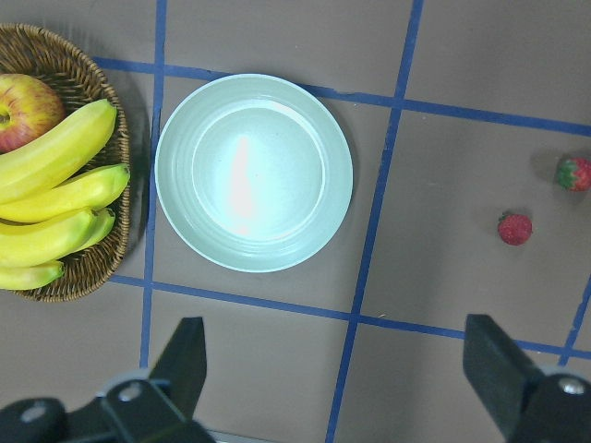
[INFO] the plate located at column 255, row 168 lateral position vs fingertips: 67 mm to the left
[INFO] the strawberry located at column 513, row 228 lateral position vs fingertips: 189 mm to the right
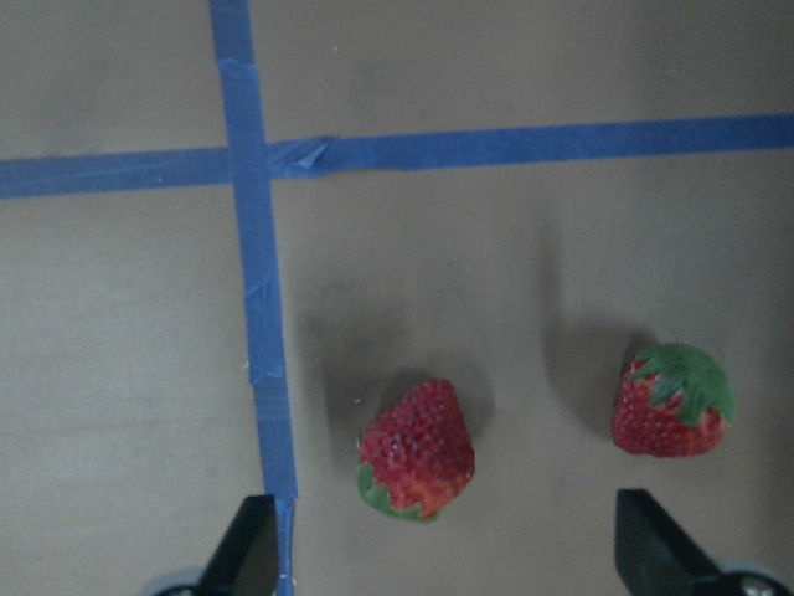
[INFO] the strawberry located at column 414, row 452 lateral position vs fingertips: 8 mm to the left
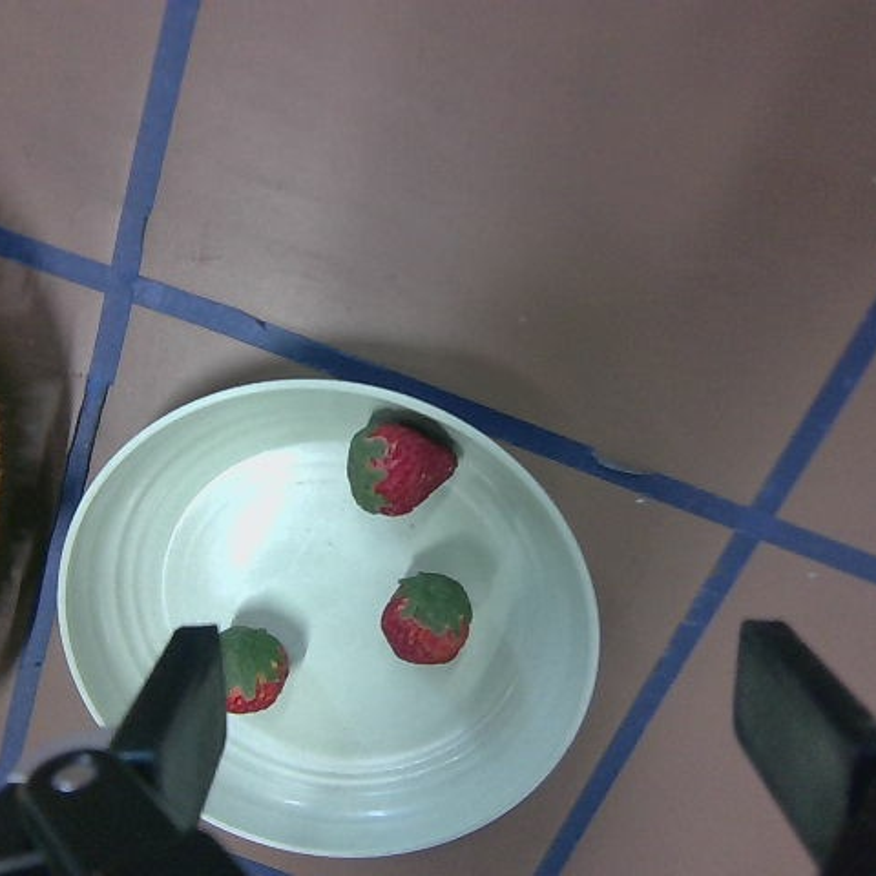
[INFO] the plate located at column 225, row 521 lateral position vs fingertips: 85 mm to the left
